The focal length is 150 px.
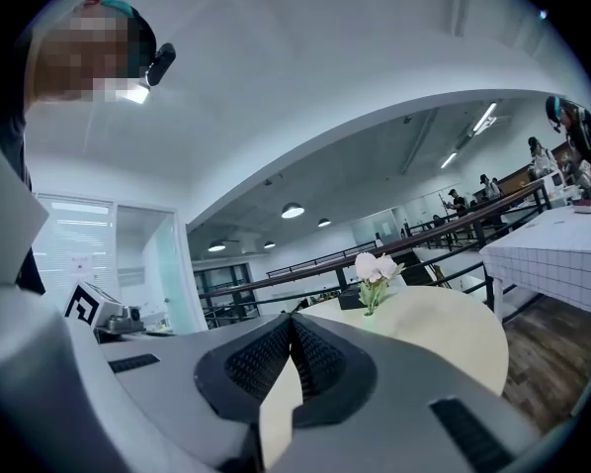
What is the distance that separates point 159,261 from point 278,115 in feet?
10.115

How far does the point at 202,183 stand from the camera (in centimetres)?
198.4

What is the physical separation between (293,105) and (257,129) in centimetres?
52.0

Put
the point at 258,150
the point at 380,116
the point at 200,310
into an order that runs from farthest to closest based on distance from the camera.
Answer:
1. the point at 200,310
2. the point at 258,150
3. the point at 380,116

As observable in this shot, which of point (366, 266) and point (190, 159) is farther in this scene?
point (190, 159)

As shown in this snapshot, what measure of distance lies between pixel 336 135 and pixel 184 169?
2523mm

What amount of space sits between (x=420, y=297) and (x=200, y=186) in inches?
107.03

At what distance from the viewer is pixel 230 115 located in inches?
69.05

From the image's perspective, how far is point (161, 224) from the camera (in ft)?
6.965

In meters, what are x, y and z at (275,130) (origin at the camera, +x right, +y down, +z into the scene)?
(-0.229, -1.223, 1.494)

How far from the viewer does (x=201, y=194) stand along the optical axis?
6.486ft

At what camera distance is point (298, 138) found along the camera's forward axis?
1.370m

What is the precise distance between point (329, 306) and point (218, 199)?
1800 mm

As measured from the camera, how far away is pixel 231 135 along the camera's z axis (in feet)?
5.829

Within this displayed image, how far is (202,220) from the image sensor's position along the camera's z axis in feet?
7.043

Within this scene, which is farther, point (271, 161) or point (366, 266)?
point (271, 161)

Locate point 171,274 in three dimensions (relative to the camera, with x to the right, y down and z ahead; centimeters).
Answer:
(-200.4, 61.8, 195.6)

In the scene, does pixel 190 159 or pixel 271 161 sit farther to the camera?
pixel 190 159

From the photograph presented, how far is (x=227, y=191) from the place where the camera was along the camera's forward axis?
5.670 feet

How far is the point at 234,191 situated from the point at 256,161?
472mm

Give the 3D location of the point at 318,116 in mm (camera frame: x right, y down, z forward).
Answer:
(244, -1238, 1286)

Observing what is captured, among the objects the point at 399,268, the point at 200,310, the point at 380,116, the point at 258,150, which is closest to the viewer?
the point at 399,268

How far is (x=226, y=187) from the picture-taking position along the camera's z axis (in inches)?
69.01
